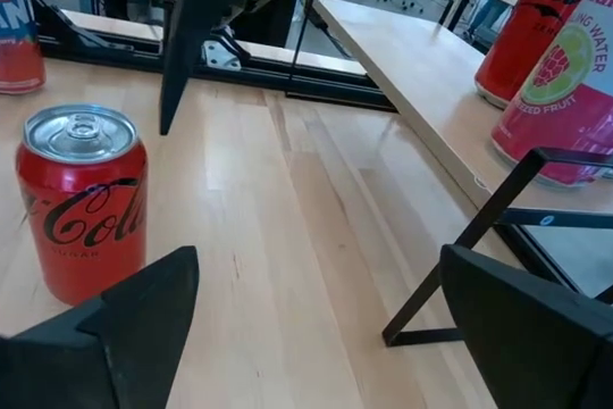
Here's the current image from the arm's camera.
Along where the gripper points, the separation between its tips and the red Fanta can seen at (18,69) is 31 centimeters.
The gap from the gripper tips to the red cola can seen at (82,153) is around 13 centimeters.
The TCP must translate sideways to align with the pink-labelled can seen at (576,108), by 14 centimeters to the right.
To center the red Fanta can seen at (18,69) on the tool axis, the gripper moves 29 centimeters to the left and 5 centimeters up.
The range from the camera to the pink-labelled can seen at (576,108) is 19 centimeters.
